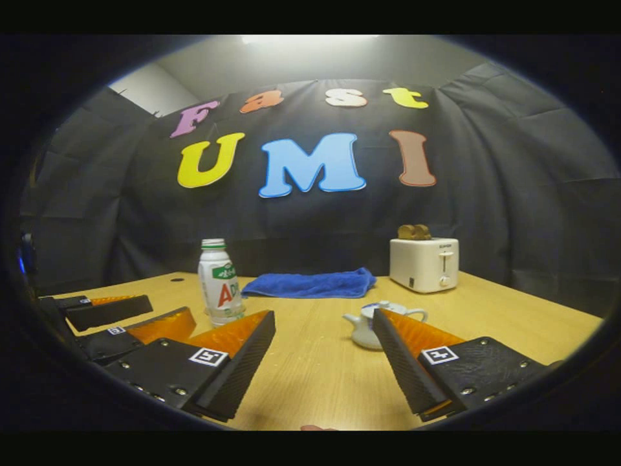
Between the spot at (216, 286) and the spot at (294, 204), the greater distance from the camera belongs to the spot at (294, 204).
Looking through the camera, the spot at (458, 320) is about 26.1 centimetres away.
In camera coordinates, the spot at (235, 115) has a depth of 80.9 centimetres.
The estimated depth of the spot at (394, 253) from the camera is 59.8 centimetres.
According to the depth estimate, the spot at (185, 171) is 78.6 centimetres from the camera.
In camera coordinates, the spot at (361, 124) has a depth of 69.7 centimetres.
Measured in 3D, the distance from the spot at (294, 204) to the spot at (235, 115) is 60.4 centimetres.
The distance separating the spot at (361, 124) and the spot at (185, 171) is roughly 75.7 centimetres.
